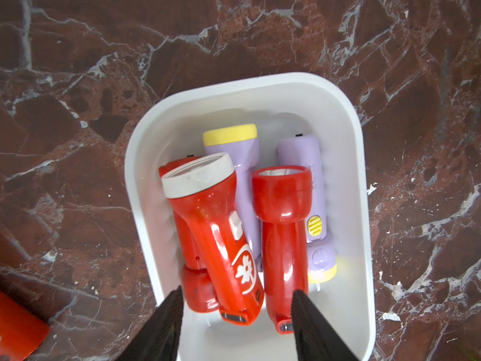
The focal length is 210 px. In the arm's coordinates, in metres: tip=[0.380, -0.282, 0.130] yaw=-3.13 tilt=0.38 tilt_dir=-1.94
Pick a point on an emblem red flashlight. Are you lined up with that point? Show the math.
Emblem red flashlight: at (215, 230)
Spot straight below the gripper: (227, 254)
Error right in the picture ~ -0.009 m
Error up in the picture ~ 0.017 m
Picture right, in the arm's axes = (cos(yaw), sin(yaw)) = (cos(-3.13), sin(-3.13)) = (-1.000, -0.012)
Picture up, in the arm's axes = (-sin(yaw), cos(yaw)) = (0.012, -1.000)
Move = error right * picture right + error up * picture up = -0.009 * (-1.000, -0.012) + 0.017 * (0.012, -1.000) = (0.009, -0.017) m
Target = tip + move = (0.380, -0.282) + (0.009, -0.017) = (0.389, -0.299) m
Distance to move = sqrt(0.009**2 + (-0.017)**2) = 0.019 m
Lined up (within 0.02 m)? 0.019 < 0.02, so yes
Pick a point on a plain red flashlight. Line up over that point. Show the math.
Plain red flashlight: at (282, 223)
Spot straight below the gripper: (227, 254)
Error right in the picture ~ 0.039 m
Error up in the picture ~ 0.017 m
Picture right, in the arm's axes = (cos(yaw), sin(yaw)) = (cos(-3.13), sin(-3.13)) = (-1.000, -0.012)
Picture up, in the arm's axes = (-sin(yaw), cos(yaw)) = (0.012, -1.000)
Move = error right * picture right + error up * picture up = 0.039 * (-1.000, -0.012) + 0.017 * (0.012, -1.000) = (-0.039, -0.017) m
Target = tip + move = (0.380, -0.282) + (-0.039, -0.017) = (0.341, -0.299) m
Distance to move = sqrt((-0.039)**2 + (-0.017)**2) = 0.043 m
Lined up already (within 0.02 m)? 0.043 >= 0.02, so no
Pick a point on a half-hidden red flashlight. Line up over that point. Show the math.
Half-hidden red flashlight: at (197, 288)
Spot straight below the gripper: (227, 254)
Error right in the picture ~ -0.022 m
Error up in the picture ~ -0.040 m
Picture right, in the arm's axes = (cos(yaw), sin(yaw)) = (cos(-3.13), sin(-3.13)) = (-1.000, -0.012)
Picture up, in the arm's axes = (-sin(yaw), cos(yaw)) = (0.012, -1.000)
Move = error right * picture right + error up * picture up = -0.022 * (-1.000, -0.012) + (-0.040) * (0.012, -1.000) = (0.022, 0.040) m
Target = tip + move = (0.380, -0.282) + (0.022, 0.040) = (0.402, -0.242) m
Distance to move = sqrt(0.022**2 + 0.040**2) = 0.046 m
Lined up already (within 0.02 m)? 0.046 >= 0.02, so no
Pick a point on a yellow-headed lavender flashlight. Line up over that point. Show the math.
Yellow-headed lavender flashlight: at (231, 140)
Spot straight below the gripper: (227, 254)
Error right in the picture ~ 0.005 m
Error up in the picture ~ 0.073 m
Picture right, in the arm's axes = (cos(yaw), sin(yaw)) = (cos(-3.13), sin(-3.13)) = (-1.000, -0.012)
Picture up, in the arm's axes = (-sin(yaw), cos(yaw)) = (0.012, -1.000)
Move = error right * picture right + error up * picture up = 0.005 * (-1.000, -0.012) + 0.073 * (0.012, -1.000) = (-0.004, -0.073) m
Target = tip + move = (0.380, -0.282) + (-0.004, -0.073) = (0.376, -0.355) m
Distance to move = sqrt((-0.004)**2 + (-0.073)**2) = 0.073 m
Lined up already (within 0.02 m)? 0.073 >= 0.02, so no
